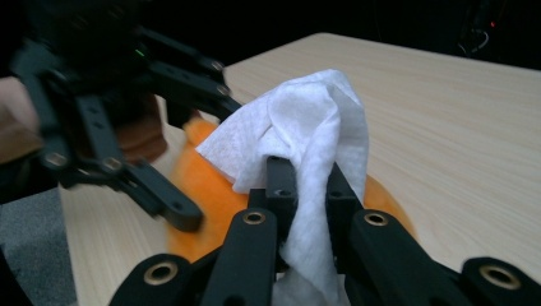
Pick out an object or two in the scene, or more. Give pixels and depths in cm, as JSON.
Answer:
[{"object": "white tissue", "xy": [311, 120], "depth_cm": 8.7}]

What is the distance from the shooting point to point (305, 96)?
8.6 cm

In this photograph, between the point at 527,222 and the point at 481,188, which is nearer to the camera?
the point at 527,222

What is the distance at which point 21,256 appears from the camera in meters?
1.052

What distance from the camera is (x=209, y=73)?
180mm

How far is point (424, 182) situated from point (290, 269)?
0.756ft

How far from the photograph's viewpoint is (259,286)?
0.153ft

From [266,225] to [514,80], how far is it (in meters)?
0.481

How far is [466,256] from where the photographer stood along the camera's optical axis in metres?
0.198

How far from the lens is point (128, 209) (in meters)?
0.282

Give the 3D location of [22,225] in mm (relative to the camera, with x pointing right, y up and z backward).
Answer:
(-1062, -310, -1181)

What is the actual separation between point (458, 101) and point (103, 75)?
15.65 inches

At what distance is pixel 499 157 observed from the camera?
27.1 cm

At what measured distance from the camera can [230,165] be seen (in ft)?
0.374

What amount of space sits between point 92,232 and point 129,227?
1.43 inches

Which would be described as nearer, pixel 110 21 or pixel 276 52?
pixel 110 21

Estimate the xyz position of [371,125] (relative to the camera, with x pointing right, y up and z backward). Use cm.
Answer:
(12.6, 3.4, -34.3)

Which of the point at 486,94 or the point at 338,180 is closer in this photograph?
the point at 338,180
